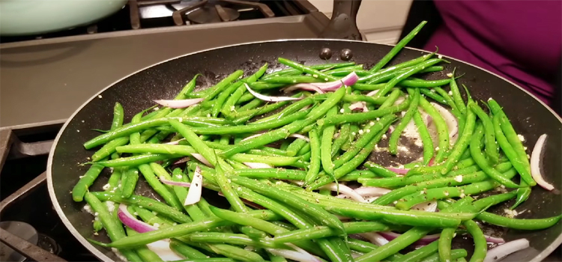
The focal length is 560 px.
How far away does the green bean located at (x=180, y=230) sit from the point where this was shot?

31.0 cm

